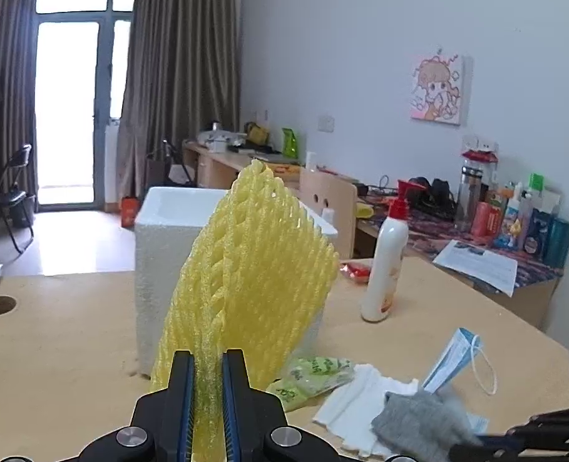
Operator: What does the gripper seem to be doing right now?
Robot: Picking up or moving yellow foam netting
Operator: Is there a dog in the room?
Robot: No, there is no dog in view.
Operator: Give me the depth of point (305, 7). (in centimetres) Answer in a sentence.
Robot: Along the camera's viewing axis, point (305, 7) is 241.2 cm out.
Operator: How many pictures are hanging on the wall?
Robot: There is one picture on the wall.
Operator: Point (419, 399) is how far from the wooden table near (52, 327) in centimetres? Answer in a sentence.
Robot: distance from the wooden table near (52, 327) to point (419, 399) is roughly 41.2 cm
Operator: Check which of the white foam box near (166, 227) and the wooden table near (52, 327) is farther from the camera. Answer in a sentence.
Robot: Of the white foam box near (166, 227) and the wooden table near (52, 327), the camera is farther from the wooden table.
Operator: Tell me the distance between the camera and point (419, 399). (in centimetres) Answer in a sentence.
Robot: Point (419, 399) appears at a camera distance of 31.9 cm.
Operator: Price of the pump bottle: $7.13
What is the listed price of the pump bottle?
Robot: $7.13
